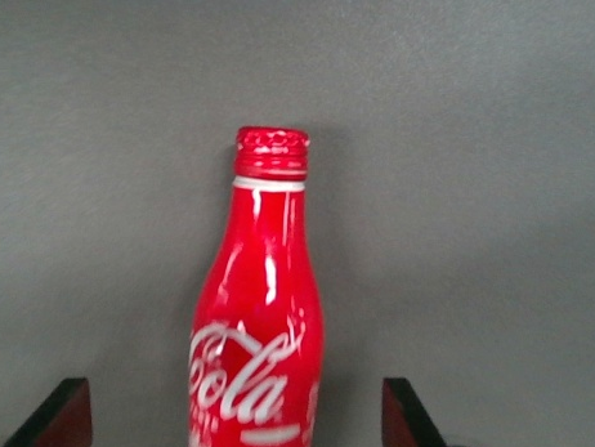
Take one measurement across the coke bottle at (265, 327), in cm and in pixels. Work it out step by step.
Physical span: about 4.7 cm
Edges: (192, 324), (323, 330)
Span in the image = sqrt((323 - 192)^2 + (330 - 324)^2) = 131 px
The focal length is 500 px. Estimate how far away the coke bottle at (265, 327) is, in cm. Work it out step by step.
Distance from the camera = focal length * physical span / span in the image = 500 * 4.7 / 131 = 17.9 cm
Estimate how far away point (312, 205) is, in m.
0.21
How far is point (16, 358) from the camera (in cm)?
22.1
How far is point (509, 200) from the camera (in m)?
0.21
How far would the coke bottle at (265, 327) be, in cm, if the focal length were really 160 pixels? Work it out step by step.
Distance from the camera = focal length * physical span / span in the image = 160 * 4.7 / 131 = 5.7 cm
